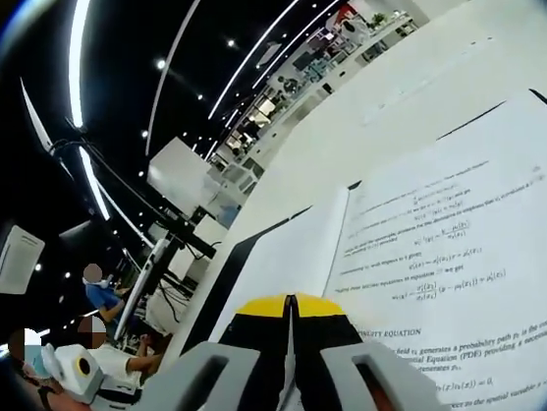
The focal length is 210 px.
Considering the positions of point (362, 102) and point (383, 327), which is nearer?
point (383, 327)

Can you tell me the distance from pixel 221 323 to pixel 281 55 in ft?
21.09

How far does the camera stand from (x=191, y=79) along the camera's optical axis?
137.79 inches

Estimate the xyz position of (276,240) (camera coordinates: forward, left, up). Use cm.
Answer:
(27.2, -0.4, -4.6)

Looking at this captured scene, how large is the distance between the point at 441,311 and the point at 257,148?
289.5cm

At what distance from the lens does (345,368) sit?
0.05 meters

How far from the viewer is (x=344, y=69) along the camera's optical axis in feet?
5.46

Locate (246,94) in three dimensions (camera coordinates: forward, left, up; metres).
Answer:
(5.197, 0.780, 3.081)

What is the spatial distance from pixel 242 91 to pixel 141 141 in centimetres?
305.4

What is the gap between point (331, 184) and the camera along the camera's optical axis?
252mm

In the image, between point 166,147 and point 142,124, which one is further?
point 166,147

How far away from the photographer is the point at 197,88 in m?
3.95

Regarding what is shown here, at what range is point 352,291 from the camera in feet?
0.37

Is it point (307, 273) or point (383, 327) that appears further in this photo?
point (307, 273)

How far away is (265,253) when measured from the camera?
273mm

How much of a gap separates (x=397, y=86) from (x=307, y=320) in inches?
15.04

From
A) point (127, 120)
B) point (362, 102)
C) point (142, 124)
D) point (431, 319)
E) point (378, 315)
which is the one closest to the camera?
point (431, 319)

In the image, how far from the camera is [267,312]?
3.47 inches

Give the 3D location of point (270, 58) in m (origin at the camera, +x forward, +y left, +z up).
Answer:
(4.885, 0.155, 4.211)

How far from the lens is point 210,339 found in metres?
0.23

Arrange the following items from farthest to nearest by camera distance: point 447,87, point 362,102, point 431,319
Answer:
1. point 362,102
2. point 447,87
3. point 431,319

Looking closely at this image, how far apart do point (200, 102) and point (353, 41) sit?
3.72m

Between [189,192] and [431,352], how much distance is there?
446.4cm
